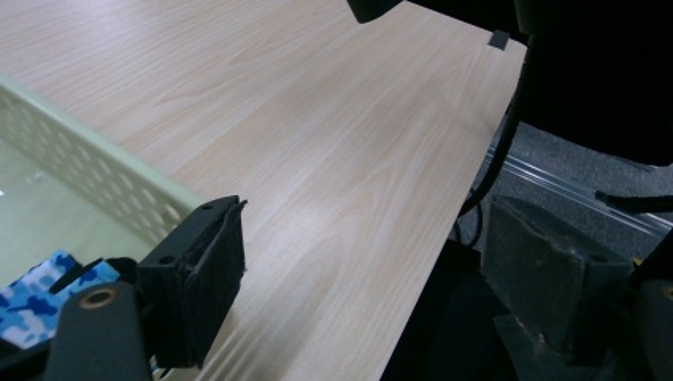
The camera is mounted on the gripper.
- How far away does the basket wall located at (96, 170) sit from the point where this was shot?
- Roughly 18.0 centimeters.
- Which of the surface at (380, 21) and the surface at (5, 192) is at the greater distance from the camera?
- The surface at (380, 21).
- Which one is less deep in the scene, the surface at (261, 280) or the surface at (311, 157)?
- The surface at (261, 280).
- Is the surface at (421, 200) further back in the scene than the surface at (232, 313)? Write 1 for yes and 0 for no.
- 1
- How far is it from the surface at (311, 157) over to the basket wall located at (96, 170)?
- Roughly 14.6 centimeters.
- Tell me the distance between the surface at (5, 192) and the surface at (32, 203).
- Roughly 2.1 centimeters.
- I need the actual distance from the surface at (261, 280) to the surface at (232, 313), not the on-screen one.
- Roughly 2.5 centimeters.
